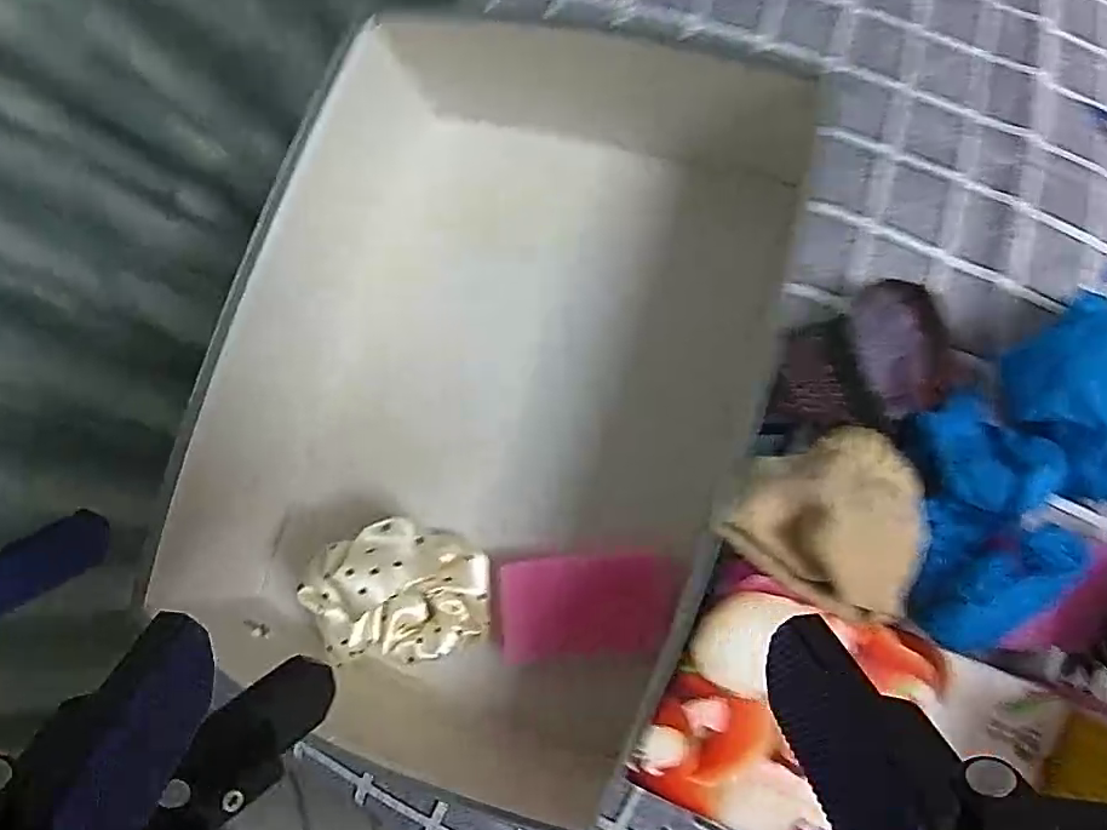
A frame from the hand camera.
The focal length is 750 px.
Please report the distance between the lens and the white open box at column 286, row 265. In mm, please. Tell me briefly. Roughly 308 mm.
width of the cream dotted scrunchie at column 395, row 591 (mm)? Tell me briefly. Approximately 82 mm.
Now determine: the red printed box at column 734, row 738 or the cream dotted scrunchie at column 395, row 591, which is farther from the camera? Tell me briefly. The cream dotted scrunchie is more distant.
what depth is the blue cloth at column 1050, row 434 at
In mm, please. Tell me briefly. Close to 236 mm.
Camera-to-pink sponge at column 581, row 604 range (mm)? Tell me briefly. Estimated at 299 mm.
